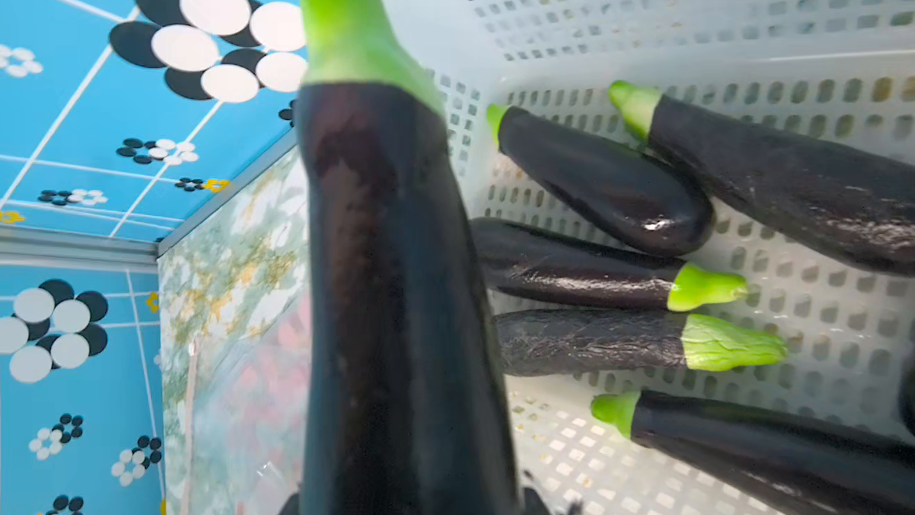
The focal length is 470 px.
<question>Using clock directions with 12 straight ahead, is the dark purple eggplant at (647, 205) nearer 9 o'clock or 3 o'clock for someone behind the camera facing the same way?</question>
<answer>3 o'clock</answer>
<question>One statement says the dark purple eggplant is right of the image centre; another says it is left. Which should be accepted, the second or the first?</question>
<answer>the first</answer>
